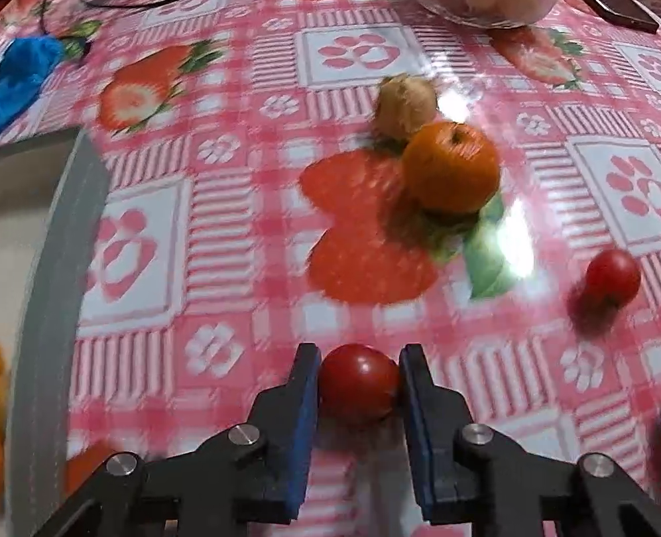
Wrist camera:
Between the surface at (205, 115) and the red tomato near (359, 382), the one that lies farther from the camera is the surface at (205, 115).
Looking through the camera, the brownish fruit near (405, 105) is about 15.9 centimetres away.
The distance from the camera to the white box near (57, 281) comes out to 12.6 centimetres.
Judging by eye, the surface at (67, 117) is 20.7 centimetres from the camera.
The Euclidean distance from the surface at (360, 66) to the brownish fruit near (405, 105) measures 6.7 centimetres.
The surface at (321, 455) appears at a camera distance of 11.5 centimetres.
